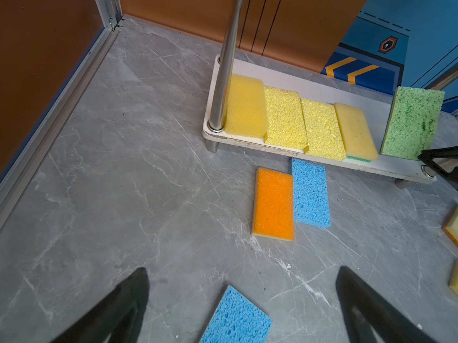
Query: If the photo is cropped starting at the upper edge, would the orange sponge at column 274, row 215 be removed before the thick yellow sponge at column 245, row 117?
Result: No.
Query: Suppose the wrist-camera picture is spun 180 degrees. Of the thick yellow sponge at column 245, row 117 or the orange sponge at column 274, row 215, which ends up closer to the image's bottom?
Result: The thick yellow sponge.
